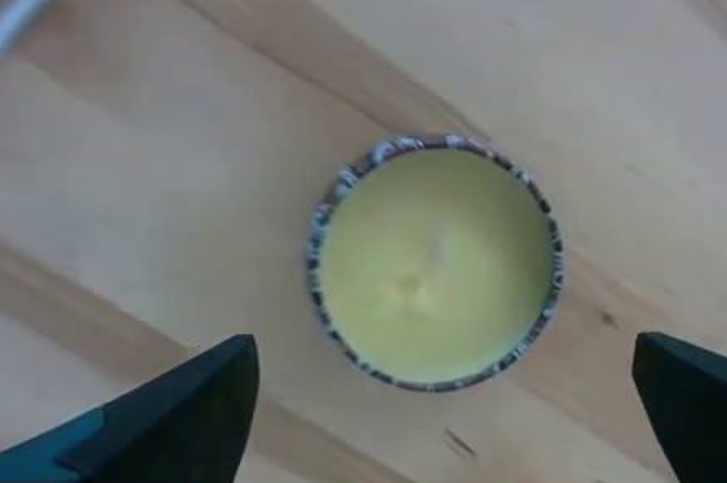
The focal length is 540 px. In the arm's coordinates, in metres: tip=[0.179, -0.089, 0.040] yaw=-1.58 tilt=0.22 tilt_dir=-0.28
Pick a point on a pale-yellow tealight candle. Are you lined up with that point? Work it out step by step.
Pale-yellow tealight candle: pixel (438, 262)
Spot straight below the gripper: (445, 335)
Gap right in the picture ~ -0.002 m
Gap up in the picture ~ 0.018 m
Picture right, in the arm's axes = (cos(yaw), sin(yaw)) = (cos(-1.58), sin(-1.58)) = (-0.009, -1.000)
Picture up, in the arm's axes = (-sin(yaw), cos(yaw)) = (1.000, -0.009)
Move = gap right * picture right + gap up * picture up = -0.002 * (-0.009, -1.000) + 0.018 * (1.000, -0.009) = (0.018, 0.002) m
Target = tip + move = (0.179, -0.089) + (0.018, 0.002) = (0.197, -0.087) m
Distance to move = sqrt(0.018**2 + 0.002**2) = 0.018 m
Lined up (within 0.02 m)? 0.018 < 0.02, so yes
